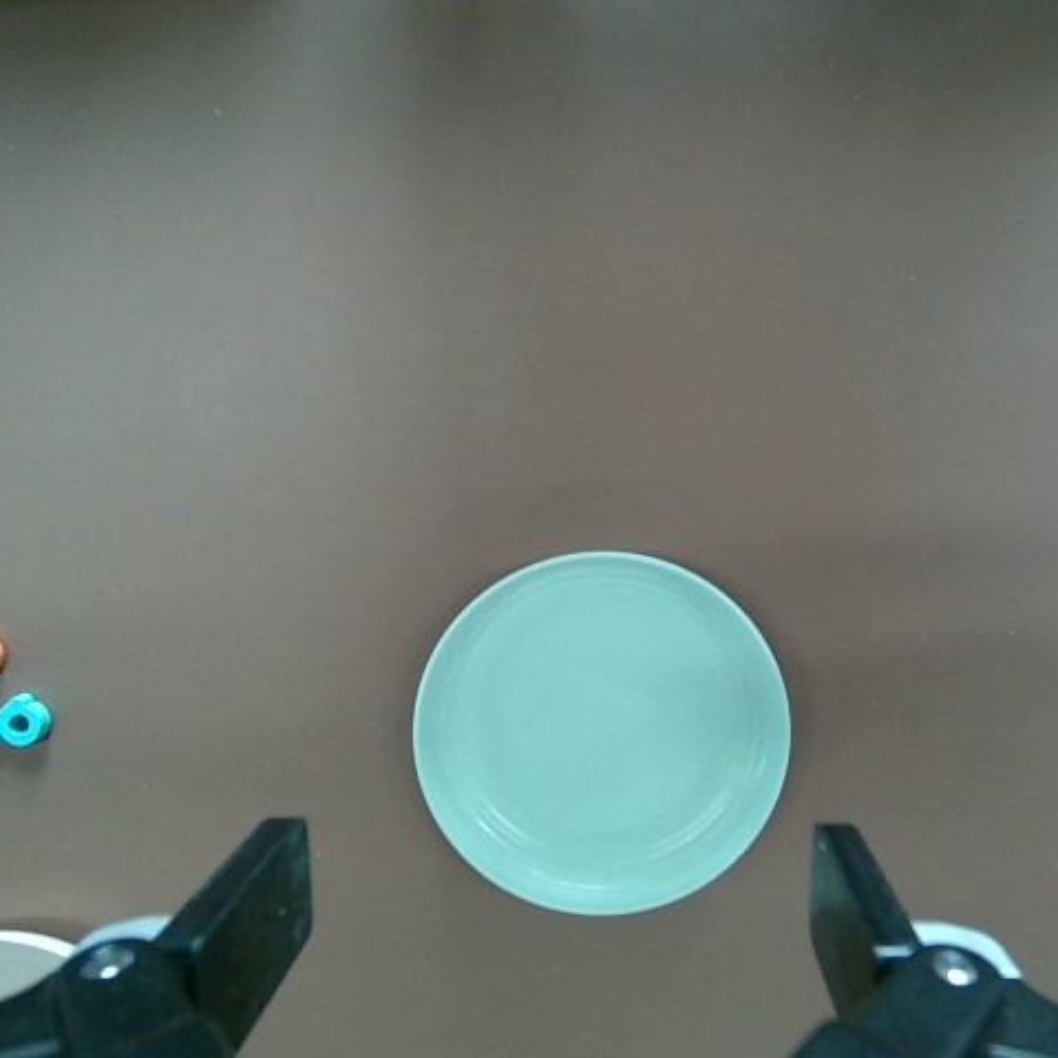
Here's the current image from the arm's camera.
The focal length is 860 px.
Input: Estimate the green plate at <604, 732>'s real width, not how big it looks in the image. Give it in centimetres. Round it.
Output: ~20 cm
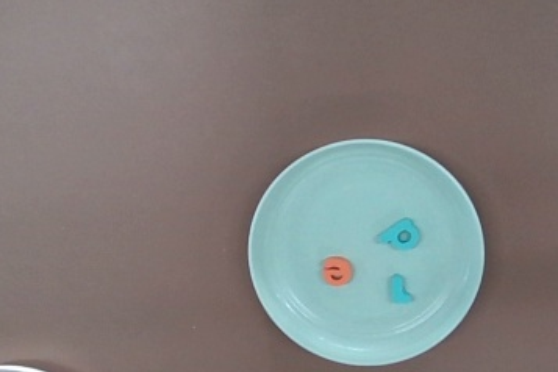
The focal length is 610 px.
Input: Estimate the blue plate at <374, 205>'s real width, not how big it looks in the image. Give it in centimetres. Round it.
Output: ~20 cm
